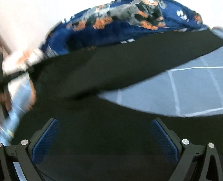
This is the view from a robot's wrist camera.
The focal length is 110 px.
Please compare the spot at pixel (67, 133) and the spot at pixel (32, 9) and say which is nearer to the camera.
the spot at pixel (67, 133)
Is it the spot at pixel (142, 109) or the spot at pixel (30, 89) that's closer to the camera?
the spot at pixel (142, 109)
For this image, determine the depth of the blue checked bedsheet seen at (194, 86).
0.198 metres
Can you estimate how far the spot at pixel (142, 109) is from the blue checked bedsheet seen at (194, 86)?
0.136 metres
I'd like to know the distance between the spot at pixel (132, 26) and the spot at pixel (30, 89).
0.522 metres
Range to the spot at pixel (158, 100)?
0.213 metres
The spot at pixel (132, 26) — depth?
0.339 metres
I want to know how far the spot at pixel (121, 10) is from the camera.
0.337 metres
